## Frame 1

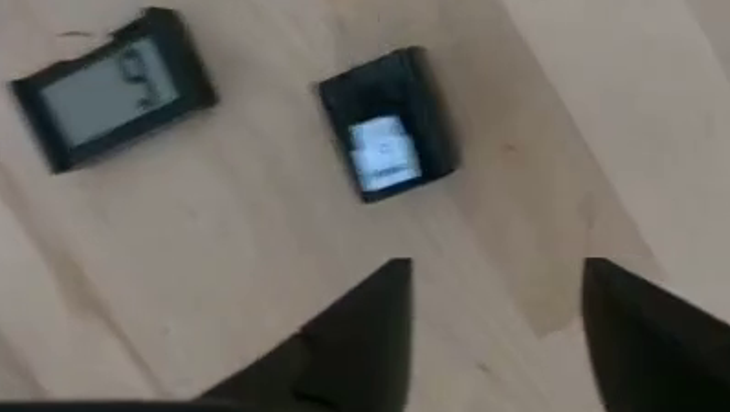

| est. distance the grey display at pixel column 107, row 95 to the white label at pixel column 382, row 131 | 102 millimeters |
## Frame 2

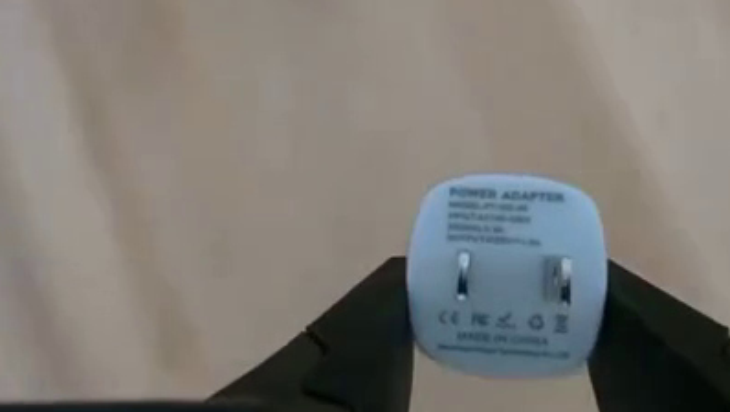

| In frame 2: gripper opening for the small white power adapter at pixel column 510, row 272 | 29 millimeters |
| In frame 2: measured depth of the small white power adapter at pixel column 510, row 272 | 87 millimeters |
